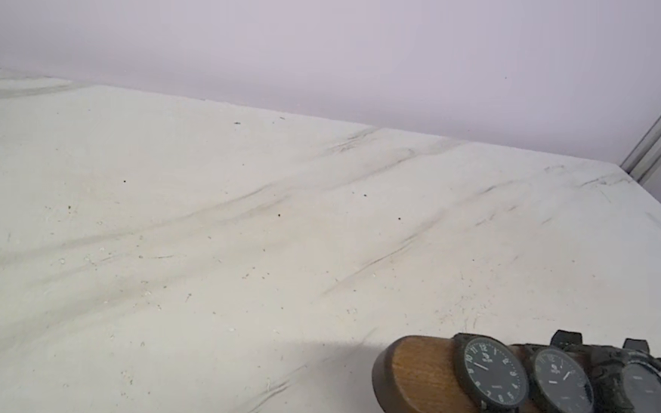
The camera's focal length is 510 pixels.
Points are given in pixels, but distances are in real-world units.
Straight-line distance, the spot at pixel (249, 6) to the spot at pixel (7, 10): 27.1 cm.
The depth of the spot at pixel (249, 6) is 60.6 cm.
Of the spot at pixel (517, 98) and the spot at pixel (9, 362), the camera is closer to the spot at pixel (9, 362).
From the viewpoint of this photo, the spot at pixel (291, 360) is 36.9 cm away.
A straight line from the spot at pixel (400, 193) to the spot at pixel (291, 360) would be 29.1 cm long.
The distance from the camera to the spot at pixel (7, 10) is 51.8 cm.
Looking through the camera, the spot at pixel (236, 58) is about 63.5 cm away.
